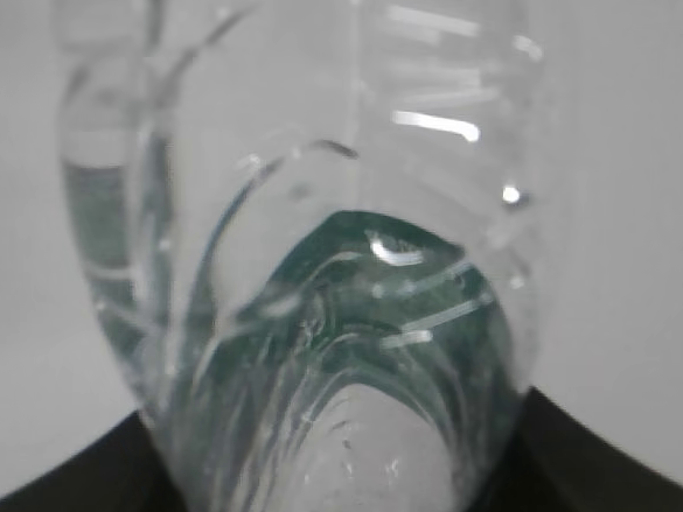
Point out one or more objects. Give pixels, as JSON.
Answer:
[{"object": "bottle", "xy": [320, 334]}]

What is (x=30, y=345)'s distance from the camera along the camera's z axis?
1.036ft

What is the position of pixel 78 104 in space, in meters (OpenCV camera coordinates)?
(-0.138, -0.080, 0.302)

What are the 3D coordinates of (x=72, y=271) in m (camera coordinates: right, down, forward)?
(-0.155, 0.009, 0.334)

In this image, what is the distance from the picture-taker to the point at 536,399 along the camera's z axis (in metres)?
0.091

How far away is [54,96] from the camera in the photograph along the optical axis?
290 millimetres

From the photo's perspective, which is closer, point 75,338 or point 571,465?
point 571,465

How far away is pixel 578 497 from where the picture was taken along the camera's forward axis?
0.067 m

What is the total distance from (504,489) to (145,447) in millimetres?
53

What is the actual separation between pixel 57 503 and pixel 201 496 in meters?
0.033

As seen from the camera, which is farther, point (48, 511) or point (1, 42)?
point (1, 42)

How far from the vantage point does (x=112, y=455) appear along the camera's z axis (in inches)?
3.06

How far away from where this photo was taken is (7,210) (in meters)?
0.278

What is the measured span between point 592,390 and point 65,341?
0.325 m

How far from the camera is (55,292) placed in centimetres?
32.6

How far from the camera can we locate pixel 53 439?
0.352 meters

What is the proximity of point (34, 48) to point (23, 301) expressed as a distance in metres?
0.127

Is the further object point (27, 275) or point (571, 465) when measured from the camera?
point (27, 275)
